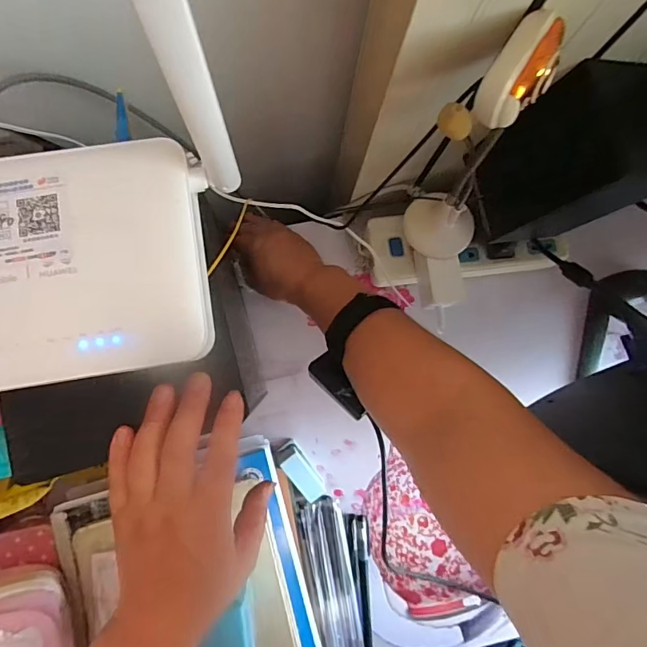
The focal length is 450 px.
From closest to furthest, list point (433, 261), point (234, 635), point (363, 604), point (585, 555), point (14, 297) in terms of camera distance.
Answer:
point (585, 555) → point (14, 297) → point (234, 635) → point (433, 261) → point (363, 604)

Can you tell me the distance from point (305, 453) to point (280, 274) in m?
0.21

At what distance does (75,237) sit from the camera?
9.95 inches

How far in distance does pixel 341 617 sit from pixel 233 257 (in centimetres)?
39.4

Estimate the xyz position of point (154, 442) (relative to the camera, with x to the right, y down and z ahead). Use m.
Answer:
(-0.101, 0.070, 0.270)

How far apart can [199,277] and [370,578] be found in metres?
0.41

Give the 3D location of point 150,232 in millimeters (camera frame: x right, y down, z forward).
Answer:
(-101, -54, 258)

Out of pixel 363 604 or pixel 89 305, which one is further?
pixel 363 604

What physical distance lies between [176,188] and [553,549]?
0.877 ft

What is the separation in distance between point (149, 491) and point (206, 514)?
0.04m

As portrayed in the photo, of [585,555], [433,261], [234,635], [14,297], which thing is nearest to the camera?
[585,555]

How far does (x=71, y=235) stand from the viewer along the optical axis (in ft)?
0.83

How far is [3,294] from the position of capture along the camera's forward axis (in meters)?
0.25

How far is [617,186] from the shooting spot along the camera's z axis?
1.319 feet

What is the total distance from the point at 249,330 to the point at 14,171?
288 mm

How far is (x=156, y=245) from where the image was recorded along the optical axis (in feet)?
0.85

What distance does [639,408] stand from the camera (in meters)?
0.39

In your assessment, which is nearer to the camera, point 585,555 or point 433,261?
point 585,555

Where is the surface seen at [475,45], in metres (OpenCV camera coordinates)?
(0.096, -0.177, 0.277)

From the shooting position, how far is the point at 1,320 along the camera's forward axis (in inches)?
9.64

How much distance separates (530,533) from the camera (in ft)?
0.71

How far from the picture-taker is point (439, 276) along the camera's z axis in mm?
451
